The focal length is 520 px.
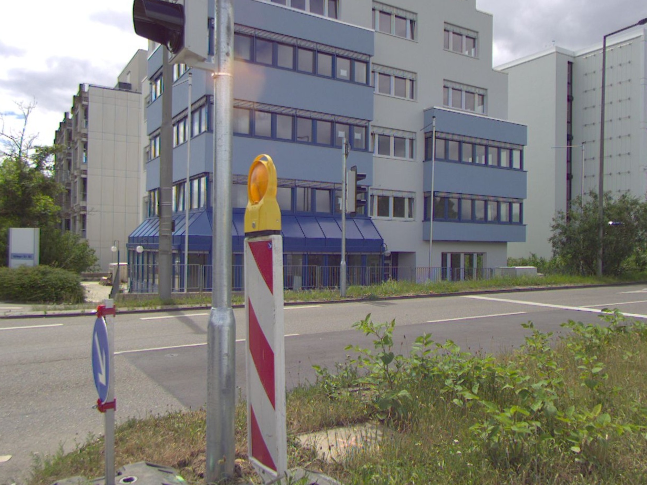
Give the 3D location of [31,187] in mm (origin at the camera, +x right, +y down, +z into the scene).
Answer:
(-10600, -1926, 17979)

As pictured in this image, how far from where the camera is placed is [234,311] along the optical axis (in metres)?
11.0

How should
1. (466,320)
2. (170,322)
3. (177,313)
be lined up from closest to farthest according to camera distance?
(170,322) → (466,320) → (177,313)

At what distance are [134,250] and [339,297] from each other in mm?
21368

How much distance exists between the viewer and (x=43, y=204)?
19204mm

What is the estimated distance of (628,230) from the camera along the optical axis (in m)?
24.0

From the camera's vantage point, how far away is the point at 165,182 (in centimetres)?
1304

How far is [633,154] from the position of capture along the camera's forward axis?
45.5 meters

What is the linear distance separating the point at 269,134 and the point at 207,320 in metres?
18.6

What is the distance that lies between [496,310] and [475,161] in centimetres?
2537

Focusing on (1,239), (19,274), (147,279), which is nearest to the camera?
(19,274)

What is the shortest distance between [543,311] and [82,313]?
9.84m

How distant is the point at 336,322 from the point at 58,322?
506cm

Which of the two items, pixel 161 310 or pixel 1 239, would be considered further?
pixel 1 239

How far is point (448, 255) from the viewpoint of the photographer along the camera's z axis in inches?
1394

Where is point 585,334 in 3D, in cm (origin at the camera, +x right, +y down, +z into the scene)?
(300, 102, 621)

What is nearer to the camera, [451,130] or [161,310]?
[161,310]

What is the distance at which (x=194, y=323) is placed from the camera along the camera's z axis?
9235 millimetres

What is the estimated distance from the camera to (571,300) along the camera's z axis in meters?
13.7

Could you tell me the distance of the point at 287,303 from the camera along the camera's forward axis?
1247 centimetres

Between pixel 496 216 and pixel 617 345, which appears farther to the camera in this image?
pixel 496 216

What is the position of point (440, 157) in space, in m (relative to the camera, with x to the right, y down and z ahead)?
(7.34, -5.14, 33.41)

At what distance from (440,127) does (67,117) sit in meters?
47.5
